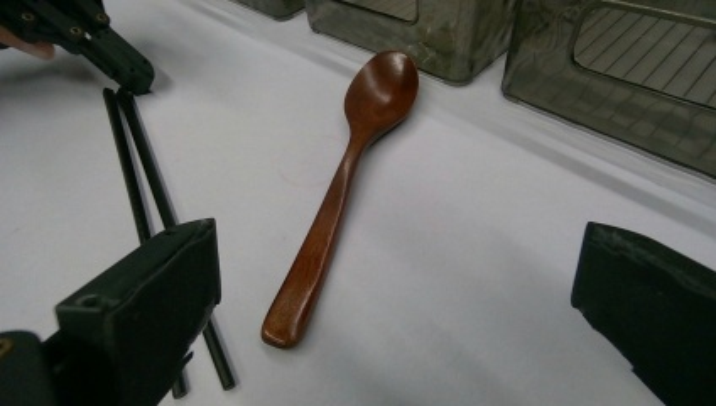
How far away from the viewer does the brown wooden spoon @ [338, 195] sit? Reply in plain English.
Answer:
The brown wooden spoon @ [338, 195] sits 17.3 centimetres from the camera.
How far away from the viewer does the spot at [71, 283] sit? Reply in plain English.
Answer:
The spot at [71, 283] sits 17.2 centimetres from the camera.
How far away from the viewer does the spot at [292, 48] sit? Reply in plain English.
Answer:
The spot at [292, 48] sits 27.9 centimetres from the camera.
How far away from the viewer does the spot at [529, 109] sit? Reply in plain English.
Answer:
The spot at [529, 109] sits 20.2 centimetres from the camera.
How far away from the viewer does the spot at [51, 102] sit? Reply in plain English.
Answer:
The spot at [51, 102] sits 27.9 centimetres from the camera.
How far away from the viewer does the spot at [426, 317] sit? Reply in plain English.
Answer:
The spot at [426, 317] sits 14.0 centimetres from the camera.
